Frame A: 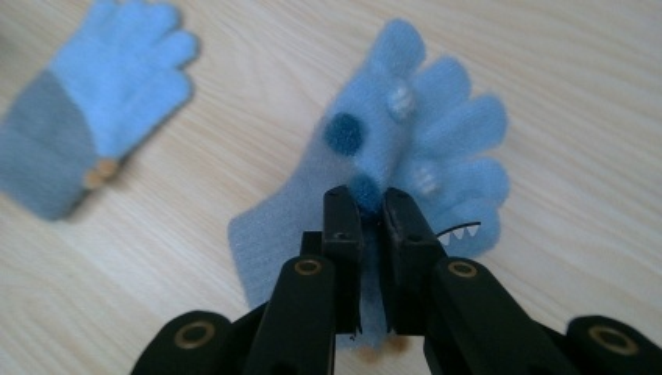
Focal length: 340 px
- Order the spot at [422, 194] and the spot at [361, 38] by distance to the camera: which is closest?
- The spot at [422, 194].
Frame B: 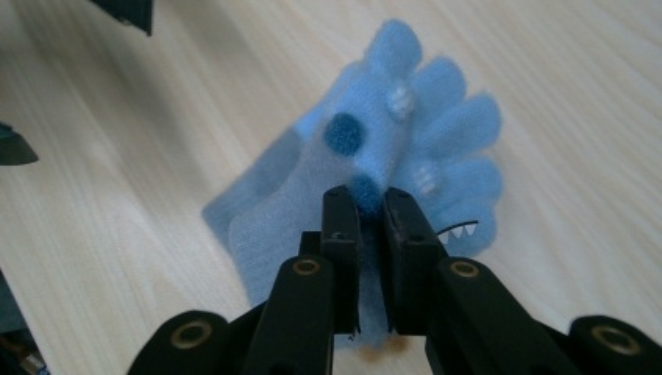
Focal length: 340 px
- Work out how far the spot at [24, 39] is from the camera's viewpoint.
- Around 8.4 inches.
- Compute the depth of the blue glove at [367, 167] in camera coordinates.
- Around 3.4 inches.
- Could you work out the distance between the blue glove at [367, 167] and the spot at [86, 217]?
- Around 7.0 inches.
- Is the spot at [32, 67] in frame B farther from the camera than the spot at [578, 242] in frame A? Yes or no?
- Yes.
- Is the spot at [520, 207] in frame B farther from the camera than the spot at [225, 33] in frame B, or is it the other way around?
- The spot at [225, 33] in frame B.
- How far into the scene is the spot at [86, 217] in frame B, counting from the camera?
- Around 7.4 inches.
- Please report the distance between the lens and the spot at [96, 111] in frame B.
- Around 7.9 inches.
